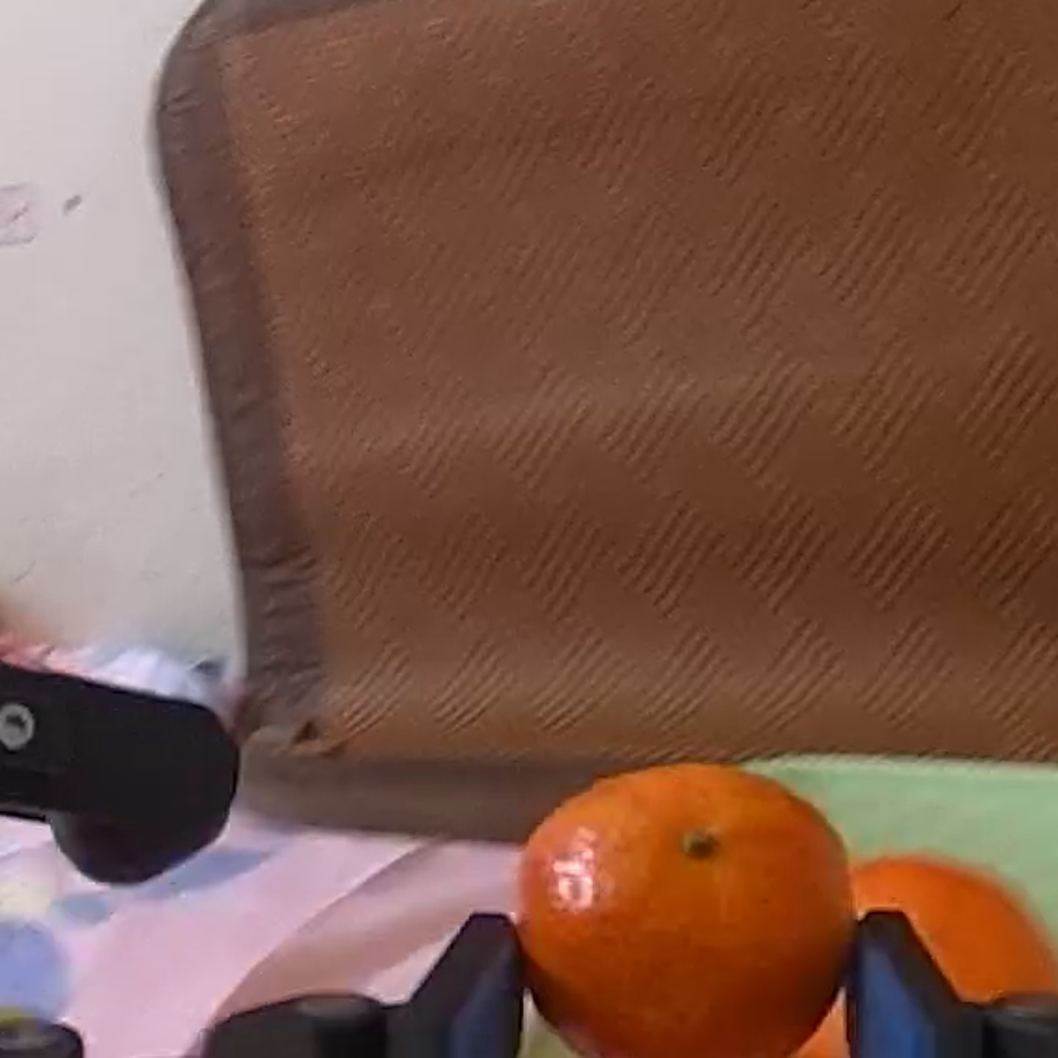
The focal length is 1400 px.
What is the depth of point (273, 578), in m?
0.541
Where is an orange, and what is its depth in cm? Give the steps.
Pixel: (683, 898)
Opposite edges: (523, 948), (851, 904)
Span in the image = √((851 − 523)² + (948 − 904)²) = 331 px
Real span ≈ 3.2 cm
Depth = focal length × real span / span in the image = 1400 × 3.2 / 331 = 13.5 cm
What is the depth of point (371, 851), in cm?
42.9
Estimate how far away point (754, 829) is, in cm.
13.1
